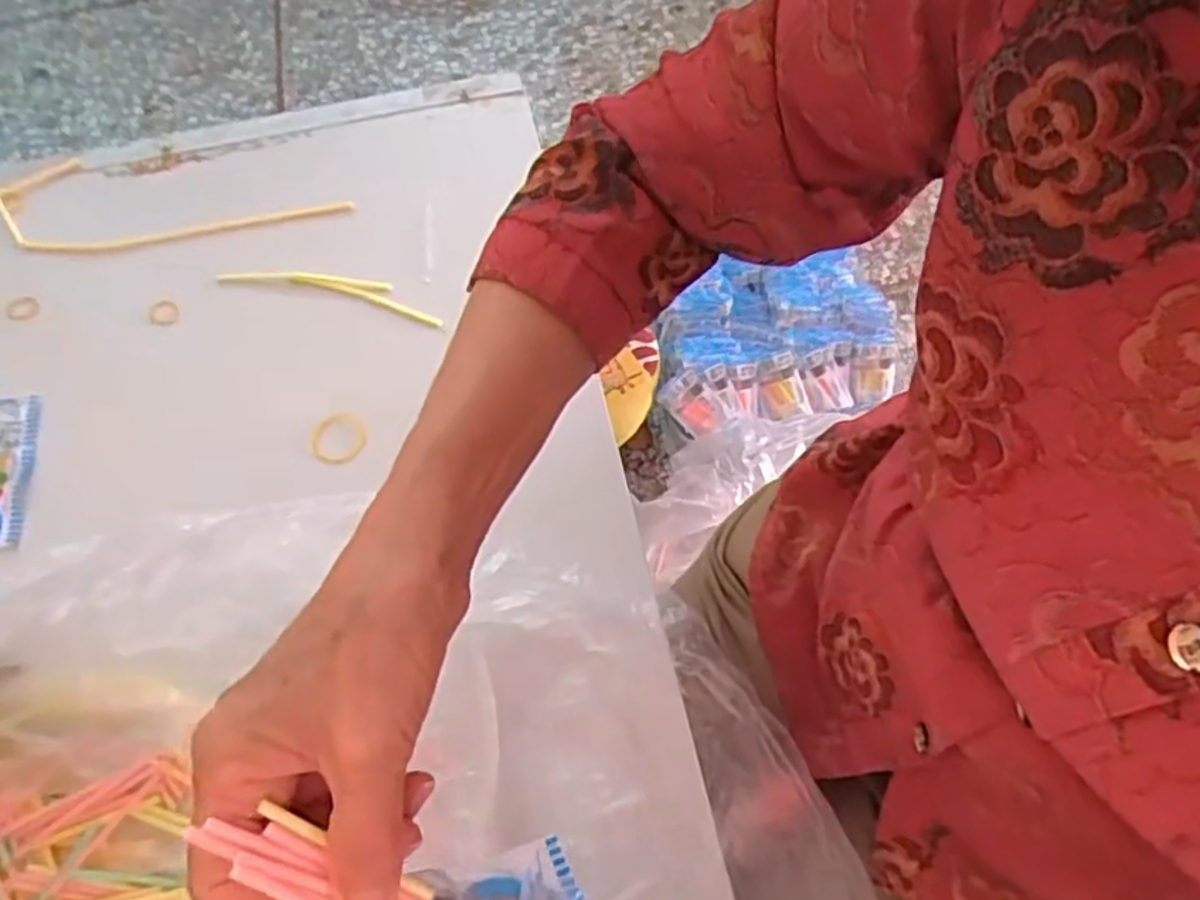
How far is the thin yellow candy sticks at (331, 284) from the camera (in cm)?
57.2
